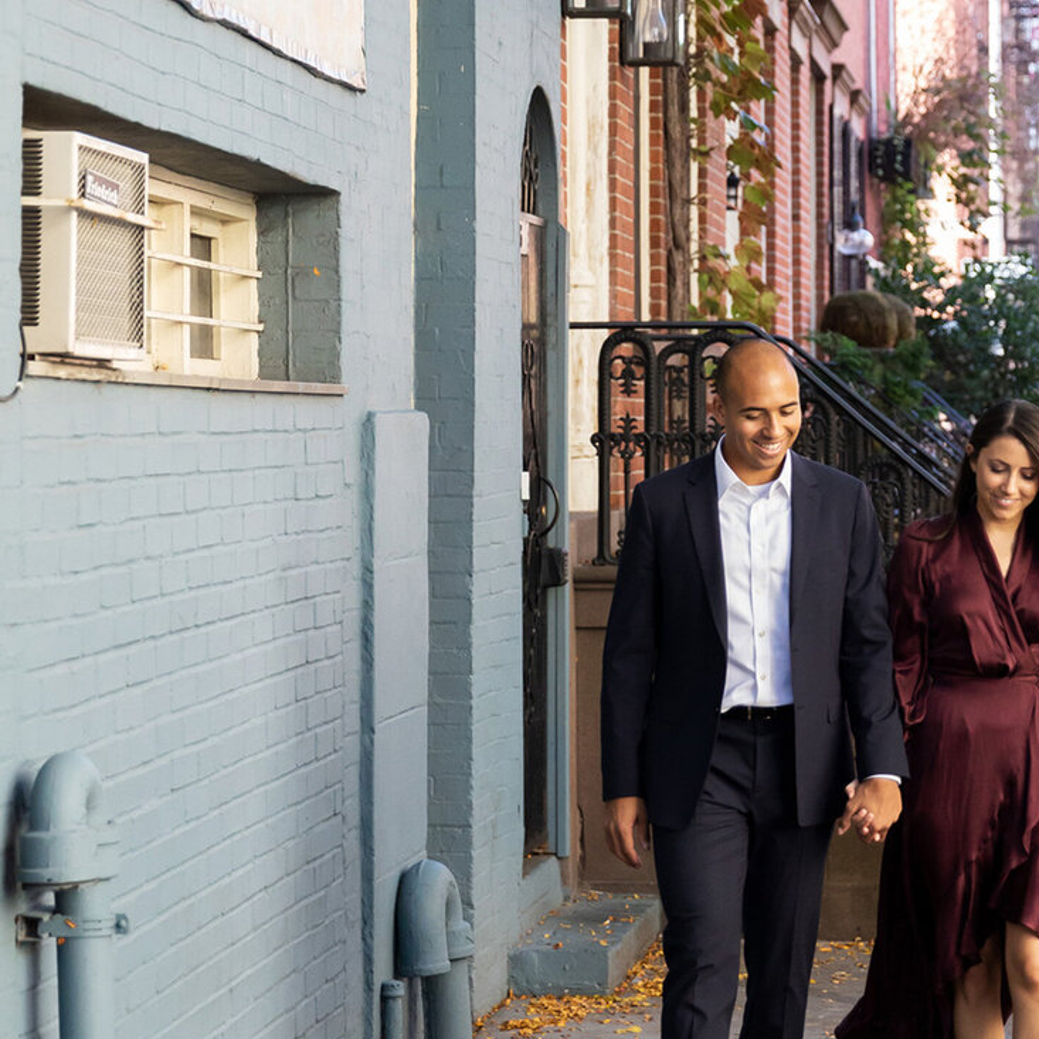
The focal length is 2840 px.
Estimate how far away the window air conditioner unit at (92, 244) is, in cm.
483.2
